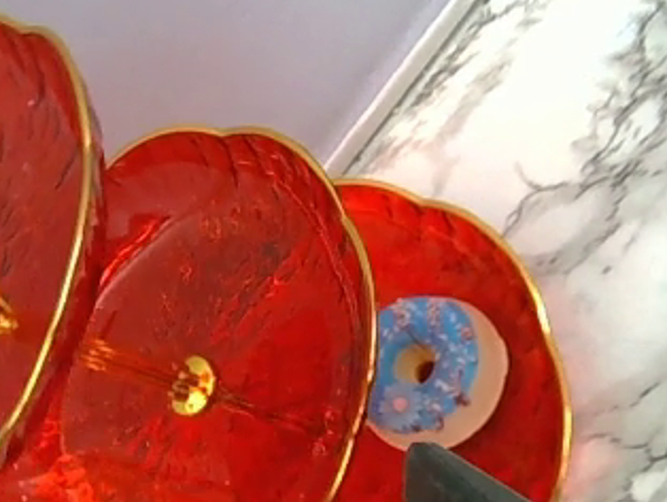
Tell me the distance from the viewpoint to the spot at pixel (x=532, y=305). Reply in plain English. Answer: 34.9 cm or so.
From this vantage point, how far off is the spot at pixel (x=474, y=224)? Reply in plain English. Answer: That's 37.1 cm.
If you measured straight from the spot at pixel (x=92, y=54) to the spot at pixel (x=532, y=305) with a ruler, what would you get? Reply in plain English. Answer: My estimate is 21.5 cm.
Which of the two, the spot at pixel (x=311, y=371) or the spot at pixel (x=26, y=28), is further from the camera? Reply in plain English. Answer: The spot at pixel (x=311, y=371) lies farther out.
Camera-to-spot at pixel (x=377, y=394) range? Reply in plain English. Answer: 36.7 cm or so.
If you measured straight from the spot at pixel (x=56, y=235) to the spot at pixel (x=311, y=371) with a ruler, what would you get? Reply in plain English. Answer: roughly 12.0 cm
